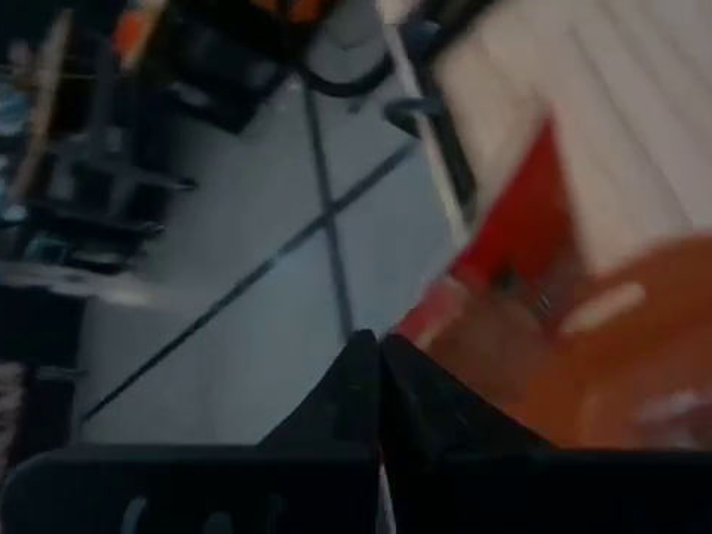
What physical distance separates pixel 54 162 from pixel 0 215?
51.5 centimetres

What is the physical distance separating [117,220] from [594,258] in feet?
11.96

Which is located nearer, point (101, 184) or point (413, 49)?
point (413, 49)

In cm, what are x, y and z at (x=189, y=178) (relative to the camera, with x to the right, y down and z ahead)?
(-119.6, -63.1, 340.0)

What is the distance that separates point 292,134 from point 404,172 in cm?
88.9

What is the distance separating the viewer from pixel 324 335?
1899 mm

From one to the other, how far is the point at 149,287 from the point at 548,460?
3847 mm

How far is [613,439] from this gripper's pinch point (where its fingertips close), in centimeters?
26.7

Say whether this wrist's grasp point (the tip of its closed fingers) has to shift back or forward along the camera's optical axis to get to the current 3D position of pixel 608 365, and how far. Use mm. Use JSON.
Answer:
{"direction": "forward", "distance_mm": 196}

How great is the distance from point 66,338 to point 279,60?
11.147 feet

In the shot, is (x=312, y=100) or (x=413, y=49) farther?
(x=312, y=100)

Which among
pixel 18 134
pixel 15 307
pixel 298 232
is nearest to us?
pixel 298 232

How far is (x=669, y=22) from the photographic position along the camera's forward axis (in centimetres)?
36.1

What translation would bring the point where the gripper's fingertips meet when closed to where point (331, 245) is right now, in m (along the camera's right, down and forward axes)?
(-0.109, -0.108, 1.877)

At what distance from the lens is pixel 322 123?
7.357 ft

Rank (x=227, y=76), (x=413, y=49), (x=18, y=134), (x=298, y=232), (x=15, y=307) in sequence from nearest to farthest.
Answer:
(x=413, y=49) → (x=298, y=232) → (x=227, y=76) → (x=18, y=134) → (x=15, y=307)

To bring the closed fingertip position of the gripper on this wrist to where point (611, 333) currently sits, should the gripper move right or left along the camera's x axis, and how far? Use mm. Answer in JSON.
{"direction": "right", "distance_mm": 147}

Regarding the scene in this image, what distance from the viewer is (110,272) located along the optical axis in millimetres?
3818

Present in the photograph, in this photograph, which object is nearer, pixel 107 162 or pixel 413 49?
pixel 413 49

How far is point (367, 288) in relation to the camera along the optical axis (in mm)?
1790

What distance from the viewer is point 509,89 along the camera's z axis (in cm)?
45.8

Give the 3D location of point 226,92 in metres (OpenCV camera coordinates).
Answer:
(-0.750, -1.004, 2.746)

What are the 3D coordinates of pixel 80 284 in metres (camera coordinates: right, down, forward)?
(-2.716, 0.168, 4.621)

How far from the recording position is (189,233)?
3.19 m

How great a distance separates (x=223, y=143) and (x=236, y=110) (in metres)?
0.30

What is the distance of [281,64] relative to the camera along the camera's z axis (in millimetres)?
2583

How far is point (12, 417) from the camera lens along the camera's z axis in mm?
3830
